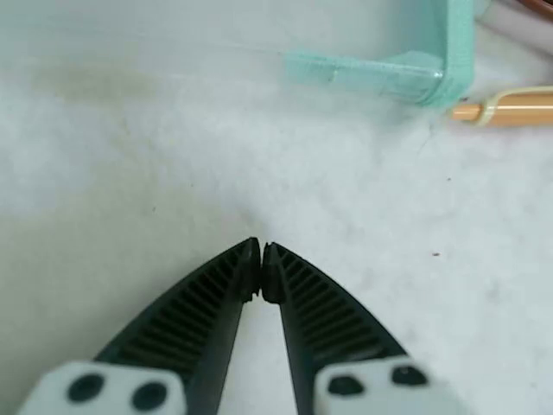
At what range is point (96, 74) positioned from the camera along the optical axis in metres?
0.184

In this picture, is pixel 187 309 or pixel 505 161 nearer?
pixel 187 309

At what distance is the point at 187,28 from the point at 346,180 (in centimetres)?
10.5

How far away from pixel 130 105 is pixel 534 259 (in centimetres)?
20.7

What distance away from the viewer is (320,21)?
19.2 centimetres

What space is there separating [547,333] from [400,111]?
0.128 m

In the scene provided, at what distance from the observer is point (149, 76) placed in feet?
0.609

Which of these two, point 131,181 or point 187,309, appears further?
point 131,181

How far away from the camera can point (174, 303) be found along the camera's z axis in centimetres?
10.4

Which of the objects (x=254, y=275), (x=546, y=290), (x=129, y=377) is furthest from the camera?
(x=546, y=290)

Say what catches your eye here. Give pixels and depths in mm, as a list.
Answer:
- yellow pen [510, 108]: 178 mm

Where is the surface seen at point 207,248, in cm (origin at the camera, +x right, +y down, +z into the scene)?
(-2.9, 2.1, 17.9)

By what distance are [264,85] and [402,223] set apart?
93 mm

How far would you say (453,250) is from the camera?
0.619 ft

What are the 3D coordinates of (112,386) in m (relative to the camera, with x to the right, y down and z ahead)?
(-0.030, 0.035, 0.074)

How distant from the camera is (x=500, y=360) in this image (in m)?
0.186

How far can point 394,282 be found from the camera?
185mm

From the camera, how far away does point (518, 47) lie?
196 mm
